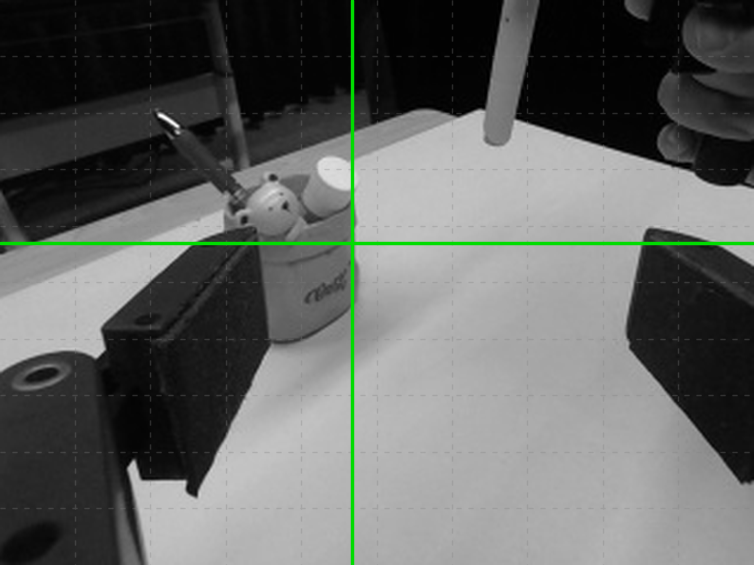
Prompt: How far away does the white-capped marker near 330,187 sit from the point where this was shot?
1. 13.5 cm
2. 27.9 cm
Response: 2

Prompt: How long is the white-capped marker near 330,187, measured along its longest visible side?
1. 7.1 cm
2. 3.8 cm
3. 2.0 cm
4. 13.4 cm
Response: 2

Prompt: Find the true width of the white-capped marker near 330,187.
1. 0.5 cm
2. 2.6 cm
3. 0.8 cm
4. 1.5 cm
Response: 2

